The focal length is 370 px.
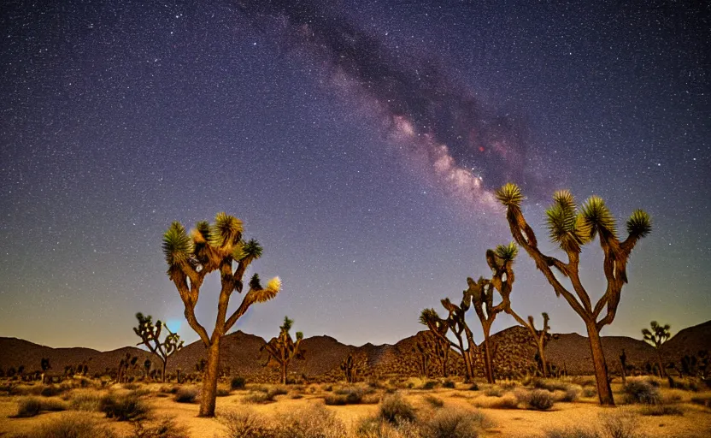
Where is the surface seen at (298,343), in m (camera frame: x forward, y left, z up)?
(33.62, 5.16, -11.30)

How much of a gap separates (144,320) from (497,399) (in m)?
29.9

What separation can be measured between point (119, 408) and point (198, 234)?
18.8 ft

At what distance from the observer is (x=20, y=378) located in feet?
121

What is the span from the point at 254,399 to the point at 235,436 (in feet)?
42.4

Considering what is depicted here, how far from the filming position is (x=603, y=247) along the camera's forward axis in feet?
44.1

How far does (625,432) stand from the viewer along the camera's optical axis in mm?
6957

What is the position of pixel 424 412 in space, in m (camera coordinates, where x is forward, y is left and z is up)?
(11.44, -2.13, -5.98)

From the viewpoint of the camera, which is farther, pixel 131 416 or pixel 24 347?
pixel 24 347

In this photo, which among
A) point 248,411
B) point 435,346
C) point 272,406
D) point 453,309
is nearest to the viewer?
point 248,411

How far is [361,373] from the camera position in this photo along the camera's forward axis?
56.1 meters

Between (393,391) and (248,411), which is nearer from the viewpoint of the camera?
(248,411)

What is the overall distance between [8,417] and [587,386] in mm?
25540

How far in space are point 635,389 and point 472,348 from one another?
14.5 meters

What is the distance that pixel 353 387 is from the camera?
74.9 ft

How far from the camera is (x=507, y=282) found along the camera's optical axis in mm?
20969

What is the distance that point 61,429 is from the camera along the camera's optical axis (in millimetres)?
7348

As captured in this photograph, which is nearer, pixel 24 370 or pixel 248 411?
pixel 248 411

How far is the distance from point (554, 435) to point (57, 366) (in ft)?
322

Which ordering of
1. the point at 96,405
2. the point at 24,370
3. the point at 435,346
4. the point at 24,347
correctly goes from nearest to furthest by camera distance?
the point at 96,405 → the point at 435,346 → the point at 24,370 → the point at 24,347

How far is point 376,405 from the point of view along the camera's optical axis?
16.0m

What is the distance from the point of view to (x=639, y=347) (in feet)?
234

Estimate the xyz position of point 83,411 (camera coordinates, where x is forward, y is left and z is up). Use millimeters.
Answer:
(10844, 7977, -5648)
